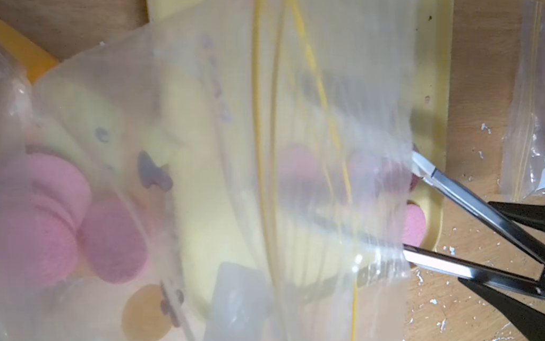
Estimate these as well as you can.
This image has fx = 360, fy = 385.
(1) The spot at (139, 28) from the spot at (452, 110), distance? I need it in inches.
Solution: 10.2 in
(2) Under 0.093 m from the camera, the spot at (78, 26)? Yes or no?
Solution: no
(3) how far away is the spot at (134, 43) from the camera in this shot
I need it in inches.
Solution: 7.6 in
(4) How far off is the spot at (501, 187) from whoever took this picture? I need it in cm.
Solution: 35.9 cm
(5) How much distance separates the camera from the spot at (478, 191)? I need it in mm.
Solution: 344 mm
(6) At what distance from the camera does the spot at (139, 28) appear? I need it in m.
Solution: 0.197 m
